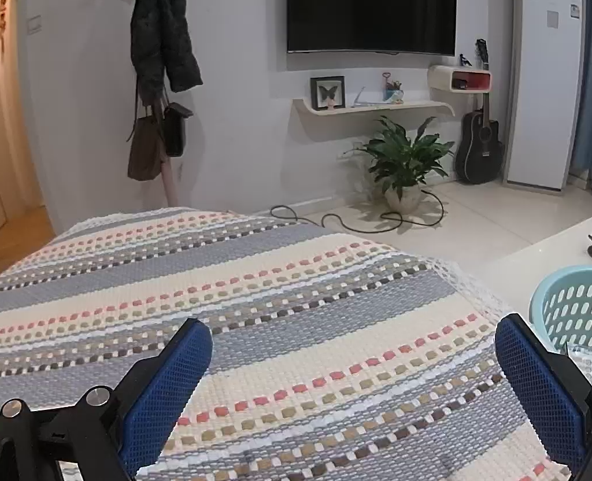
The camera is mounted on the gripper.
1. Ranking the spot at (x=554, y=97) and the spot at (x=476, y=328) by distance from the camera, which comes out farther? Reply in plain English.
The spot at (x=554, y=97), by depth.
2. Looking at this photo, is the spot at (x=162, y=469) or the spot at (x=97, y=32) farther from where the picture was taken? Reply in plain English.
The farther one is the spot at (x=97, y=32).
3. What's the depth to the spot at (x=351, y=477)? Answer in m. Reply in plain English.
Estimated at 0.16 metres.
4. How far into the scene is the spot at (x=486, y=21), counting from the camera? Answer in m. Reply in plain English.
Estimated at 1.88 metres.
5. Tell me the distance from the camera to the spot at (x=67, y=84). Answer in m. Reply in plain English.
The camera is 1.33 metres from the spot at (x=67, y=84).
